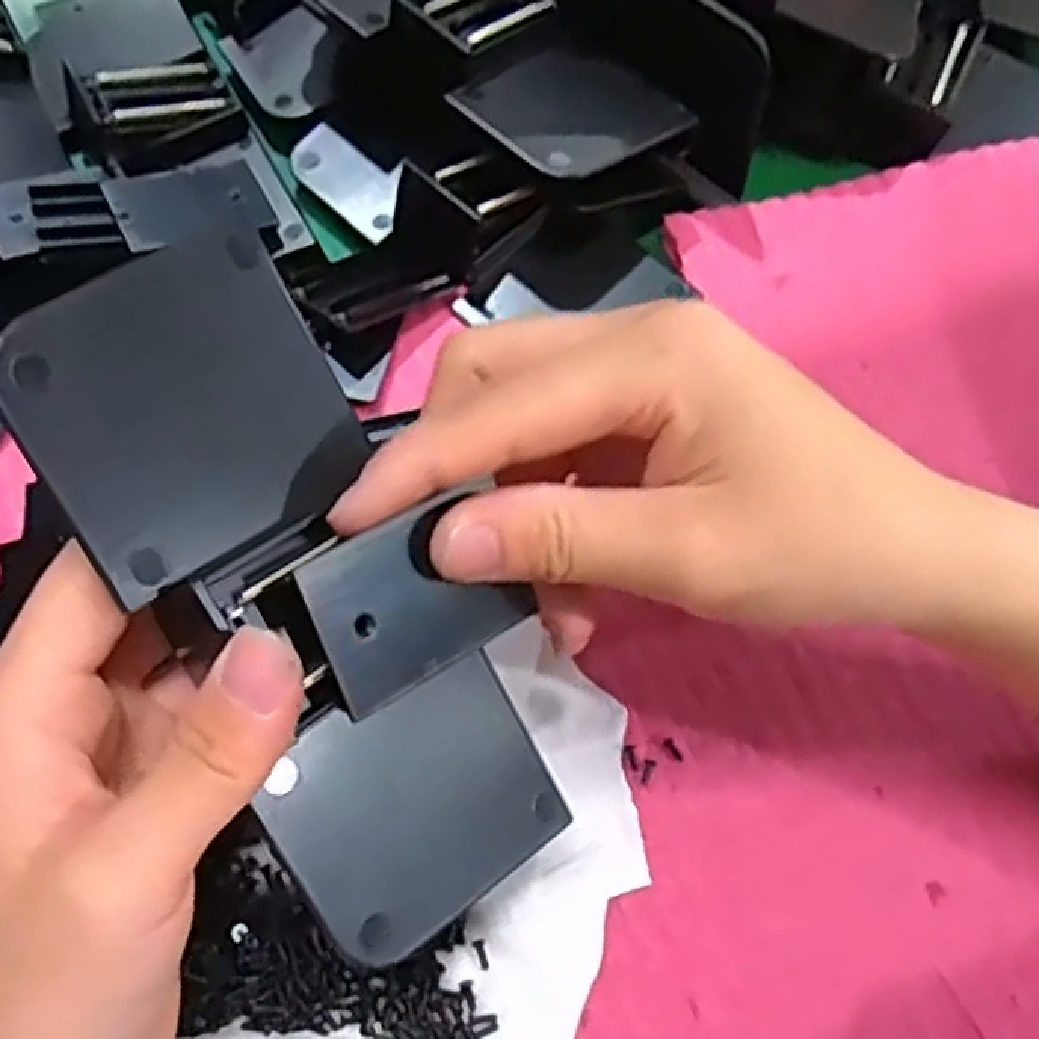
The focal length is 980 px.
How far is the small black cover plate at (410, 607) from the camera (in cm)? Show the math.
Edge pixels: (341, 699), (527, 588)
True span ≈ 4.7 cm
Span in pixels = √((527 − 341)² + (699 − 588)²) = 217 px
Distance = focal length × true span ÷ span in pixels = 980 × 4.7 ÷ 217 = 21.2 cm
